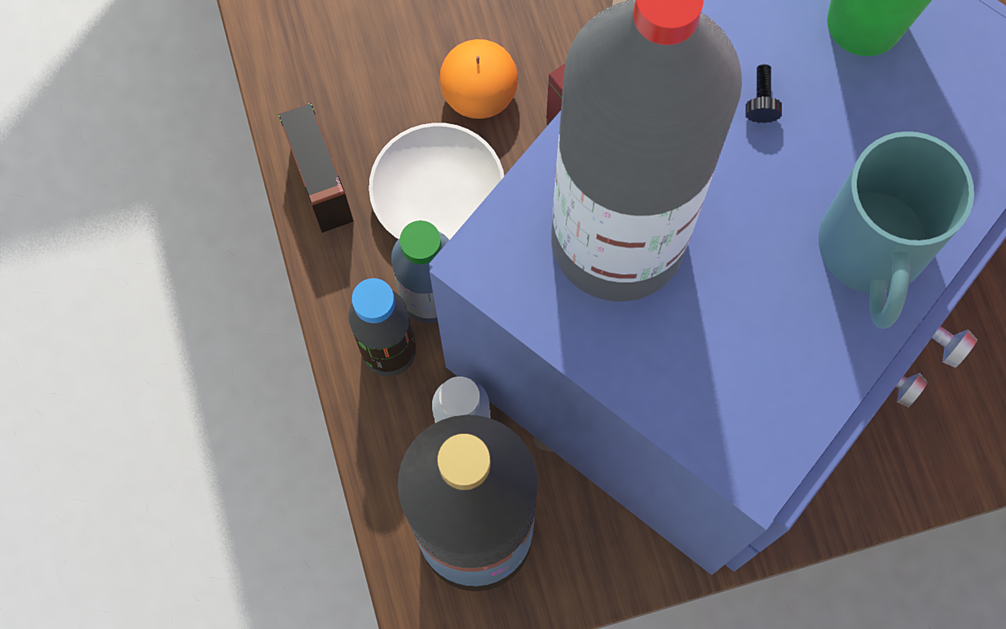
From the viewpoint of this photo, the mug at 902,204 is 36.4 inches away.
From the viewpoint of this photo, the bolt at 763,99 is 36.5 inches away.
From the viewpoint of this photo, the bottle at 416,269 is 41.7 inches away.
